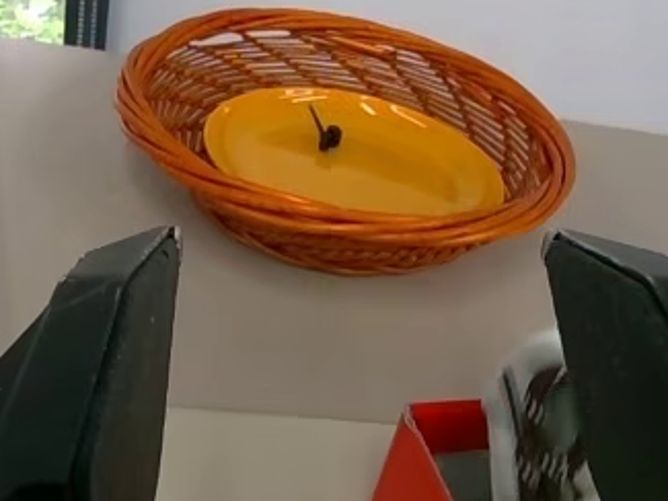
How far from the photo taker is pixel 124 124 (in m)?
0.417

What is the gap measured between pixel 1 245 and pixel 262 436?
0.170 metres

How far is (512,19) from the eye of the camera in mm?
797

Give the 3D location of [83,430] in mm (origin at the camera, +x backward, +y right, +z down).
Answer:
(-63, -20, 14)

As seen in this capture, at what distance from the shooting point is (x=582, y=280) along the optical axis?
0.312ft

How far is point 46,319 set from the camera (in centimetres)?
7.3

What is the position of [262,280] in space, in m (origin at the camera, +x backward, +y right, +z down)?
(-0.425, -0.038, 0.015)

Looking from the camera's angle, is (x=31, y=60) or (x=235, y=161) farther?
(x=31, y=60)

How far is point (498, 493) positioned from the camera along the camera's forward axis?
0.723 feet

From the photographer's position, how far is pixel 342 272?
0.438m

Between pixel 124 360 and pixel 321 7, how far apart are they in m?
0.750

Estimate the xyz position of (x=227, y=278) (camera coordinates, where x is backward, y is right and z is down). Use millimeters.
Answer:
(-418, -56, 14)

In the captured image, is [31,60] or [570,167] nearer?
[570,167]

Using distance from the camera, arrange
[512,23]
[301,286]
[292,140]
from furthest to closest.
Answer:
[512,23] → [292,140] → [301,286]

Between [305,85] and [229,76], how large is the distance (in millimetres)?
54

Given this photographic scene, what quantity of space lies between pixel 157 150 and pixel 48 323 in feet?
1.084

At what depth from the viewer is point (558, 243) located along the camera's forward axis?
103 mm

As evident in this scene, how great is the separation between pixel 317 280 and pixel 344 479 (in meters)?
0.132

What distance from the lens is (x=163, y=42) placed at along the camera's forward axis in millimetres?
491

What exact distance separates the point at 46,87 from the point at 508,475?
1.438 feet

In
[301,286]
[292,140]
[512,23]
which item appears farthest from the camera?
[512,23]

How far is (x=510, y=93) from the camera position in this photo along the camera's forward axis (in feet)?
1.735
